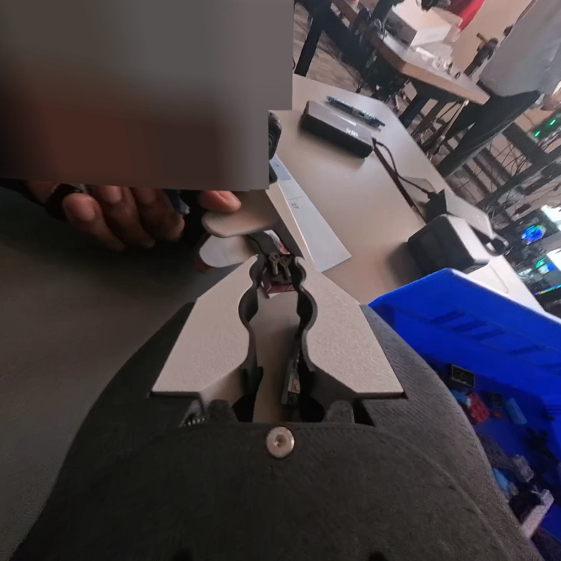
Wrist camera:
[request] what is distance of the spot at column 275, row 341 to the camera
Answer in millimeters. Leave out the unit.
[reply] 202
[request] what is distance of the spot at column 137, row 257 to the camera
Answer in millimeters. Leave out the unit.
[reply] 192
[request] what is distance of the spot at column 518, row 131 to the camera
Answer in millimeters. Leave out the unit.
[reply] 2009
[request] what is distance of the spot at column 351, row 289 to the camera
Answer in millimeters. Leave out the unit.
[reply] 262
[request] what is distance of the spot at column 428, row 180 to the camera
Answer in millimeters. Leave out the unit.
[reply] 477
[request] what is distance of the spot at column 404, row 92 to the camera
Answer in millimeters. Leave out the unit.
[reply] 3429
